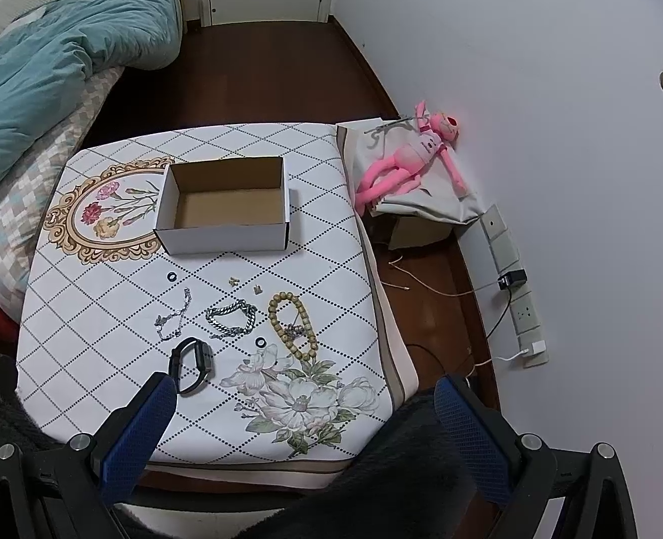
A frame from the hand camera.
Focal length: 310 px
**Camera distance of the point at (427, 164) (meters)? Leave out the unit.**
0.893

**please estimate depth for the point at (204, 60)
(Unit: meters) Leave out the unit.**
1.371

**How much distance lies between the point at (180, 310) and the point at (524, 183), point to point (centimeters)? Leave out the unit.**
77.7

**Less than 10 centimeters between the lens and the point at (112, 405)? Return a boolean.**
False

